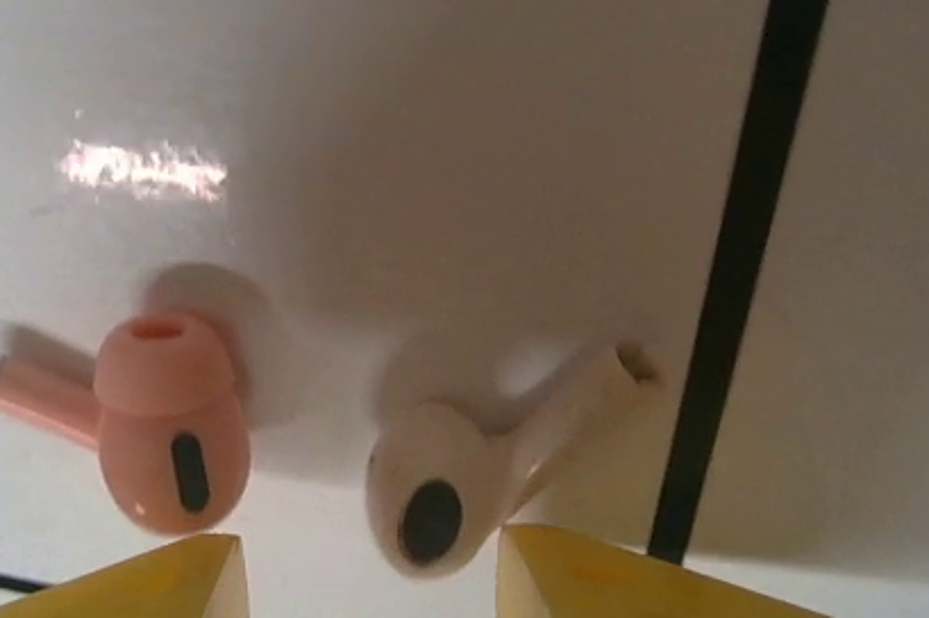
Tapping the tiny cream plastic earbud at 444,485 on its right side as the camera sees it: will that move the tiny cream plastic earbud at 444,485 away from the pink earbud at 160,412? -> no
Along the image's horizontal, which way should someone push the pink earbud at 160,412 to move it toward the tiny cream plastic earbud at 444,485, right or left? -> right
